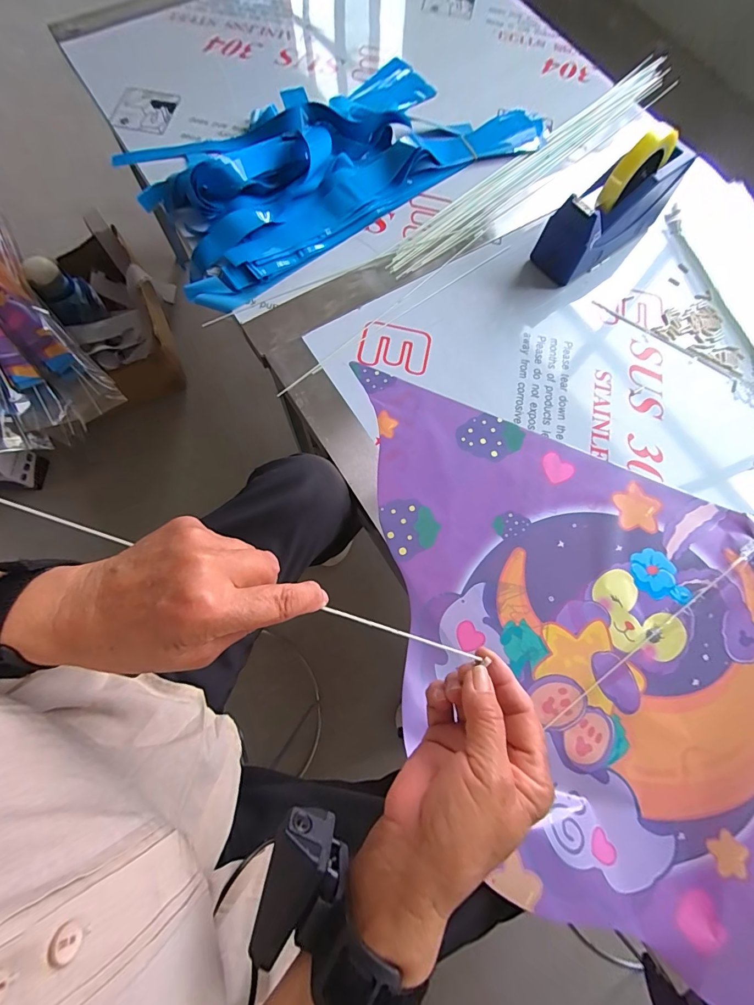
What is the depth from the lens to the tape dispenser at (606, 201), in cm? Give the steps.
Edges: (539, 271), (688, 149)
Real span across the line of sight: about 25.5 cm
Span in pixels = sqrt((688 - 539)^2 + (271 - 149)^2) = 193 px
Focal length: about 400 px
Depth = focal length * real span / span in pixels = 400 * 25.5 / 193 = 52.8 cm
